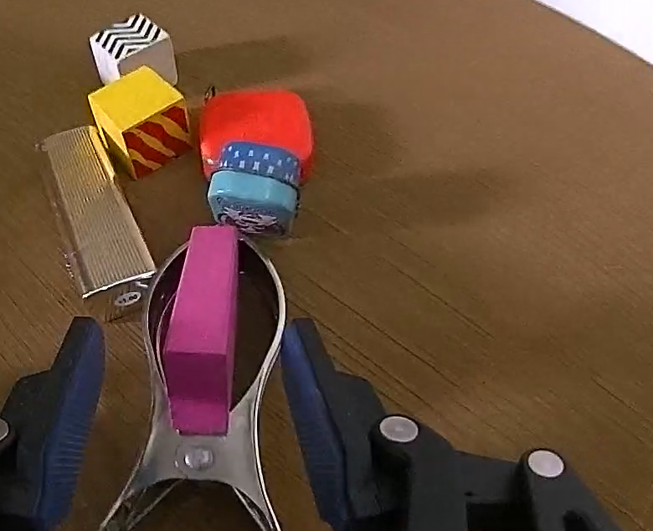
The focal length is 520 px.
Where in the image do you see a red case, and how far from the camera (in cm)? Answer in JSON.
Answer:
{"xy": [257, 129], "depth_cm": 19.6}

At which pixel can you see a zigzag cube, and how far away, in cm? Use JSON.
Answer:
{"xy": [131, 45], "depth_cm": 20.8}

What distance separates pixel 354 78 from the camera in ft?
0.82

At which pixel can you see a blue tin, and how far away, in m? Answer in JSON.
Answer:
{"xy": [253, 200], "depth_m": 0.172}

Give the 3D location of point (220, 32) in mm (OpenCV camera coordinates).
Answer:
(-55, -131, 265)

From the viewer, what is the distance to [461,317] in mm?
185

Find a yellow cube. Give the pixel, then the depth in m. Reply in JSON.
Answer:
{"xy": [140, 121], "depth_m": 0.185}

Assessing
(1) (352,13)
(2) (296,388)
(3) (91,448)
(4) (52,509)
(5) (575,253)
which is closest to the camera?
(4) (52,509)

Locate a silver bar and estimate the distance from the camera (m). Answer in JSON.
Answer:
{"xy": [102, 217], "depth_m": 0.174}

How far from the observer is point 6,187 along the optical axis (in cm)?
19.7

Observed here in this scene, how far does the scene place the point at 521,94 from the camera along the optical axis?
256mm

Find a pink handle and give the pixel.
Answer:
[203,351]

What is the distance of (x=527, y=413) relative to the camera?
0.549 ft

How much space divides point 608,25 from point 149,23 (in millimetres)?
298

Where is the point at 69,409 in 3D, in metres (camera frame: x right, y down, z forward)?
(-0.043, 0.027, 0.081)

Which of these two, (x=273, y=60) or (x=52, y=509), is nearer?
(x=52, y=509)

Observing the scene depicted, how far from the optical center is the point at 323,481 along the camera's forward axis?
8.2 centimetres

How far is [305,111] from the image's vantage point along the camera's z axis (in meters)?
0.21

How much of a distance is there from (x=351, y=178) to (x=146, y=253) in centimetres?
9.1

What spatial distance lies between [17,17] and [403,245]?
28.9 cm

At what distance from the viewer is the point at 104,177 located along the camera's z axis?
184 millimetres

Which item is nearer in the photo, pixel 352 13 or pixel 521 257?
pixel 521 257

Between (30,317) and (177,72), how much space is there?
137 mm
